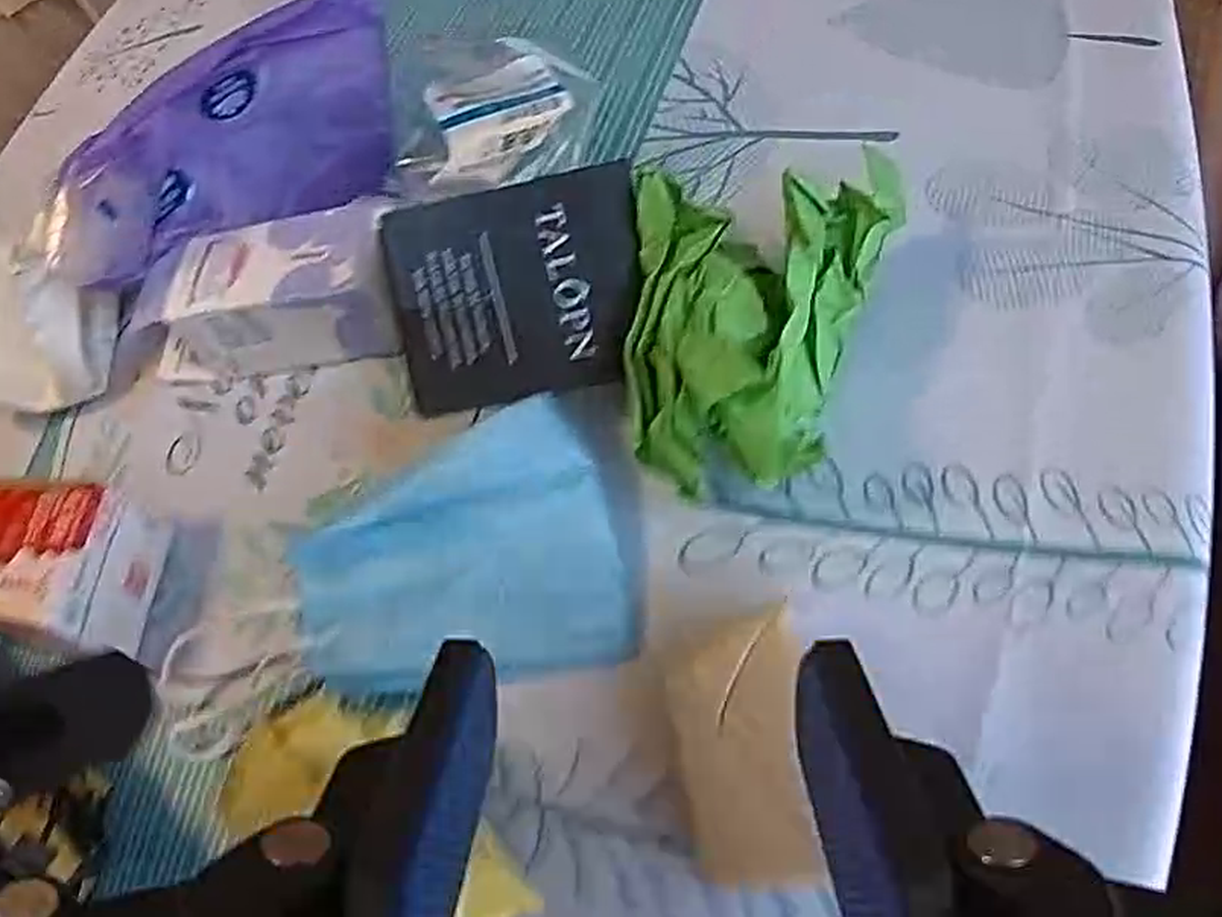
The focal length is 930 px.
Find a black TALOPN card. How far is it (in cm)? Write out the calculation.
Position in the image: (509, 285)
Opposite edges: (501, 187), (542, 391)
Apparent size = √((542 − 501)² + (391 − 187)²) = 208 px
Actual size ≈ 5.7 cm
Depth = focal length × actual size / apparent size = 930 × 5.7 / 208 = 25.5 cm
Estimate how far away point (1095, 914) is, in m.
0.065
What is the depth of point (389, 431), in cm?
27.5
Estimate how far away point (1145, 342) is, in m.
0.218
